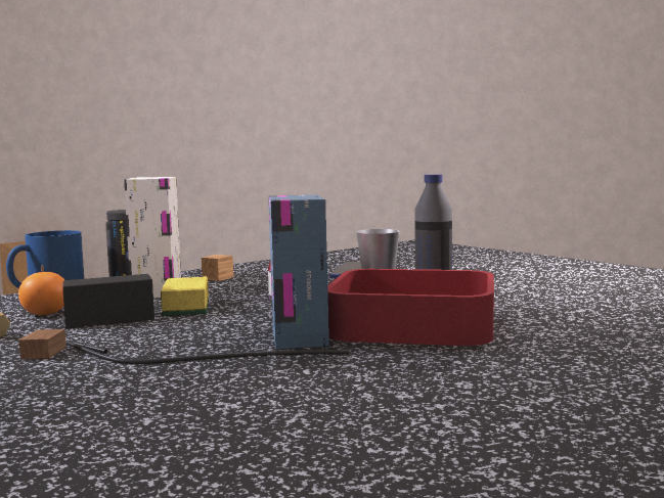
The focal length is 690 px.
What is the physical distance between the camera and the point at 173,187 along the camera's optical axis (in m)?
1.139

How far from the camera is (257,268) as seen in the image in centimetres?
138.6

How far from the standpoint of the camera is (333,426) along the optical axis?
582 millimetres

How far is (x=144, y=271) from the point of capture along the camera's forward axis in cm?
111.6

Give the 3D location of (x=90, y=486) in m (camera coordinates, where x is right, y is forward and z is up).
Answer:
(-0.168, 0.491, -0.165)

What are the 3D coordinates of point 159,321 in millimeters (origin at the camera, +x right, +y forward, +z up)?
(-238, 965, -100)

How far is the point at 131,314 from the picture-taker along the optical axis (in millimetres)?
964

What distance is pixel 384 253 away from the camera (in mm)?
1158

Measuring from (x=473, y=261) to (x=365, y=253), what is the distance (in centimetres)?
33.6

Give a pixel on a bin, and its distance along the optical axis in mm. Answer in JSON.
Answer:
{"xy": [412, 310], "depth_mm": 815}

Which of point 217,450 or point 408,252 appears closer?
point 217,450

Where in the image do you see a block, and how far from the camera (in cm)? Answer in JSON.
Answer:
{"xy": [42, 344], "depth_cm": 79.9}

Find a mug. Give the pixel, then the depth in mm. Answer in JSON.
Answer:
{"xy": [50, 255], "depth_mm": 1112}

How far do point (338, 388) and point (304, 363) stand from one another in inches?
3.52

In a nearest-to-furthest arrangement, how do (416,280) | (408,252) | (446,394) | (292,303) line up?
1. (446,394)
2. (292,303)
3. (416,280)
4. (408,252)

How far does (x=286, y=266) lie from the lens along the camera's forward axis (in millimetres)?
801

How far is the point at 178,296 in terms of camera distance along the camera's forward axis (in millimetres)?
995

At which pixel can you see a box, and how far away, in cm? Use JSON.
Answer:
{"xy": [152, 229], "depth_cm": 110.6}

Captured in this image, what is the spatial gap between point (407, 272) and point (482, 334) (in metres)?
0.203

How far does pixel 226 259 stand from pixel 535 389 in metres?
0.736
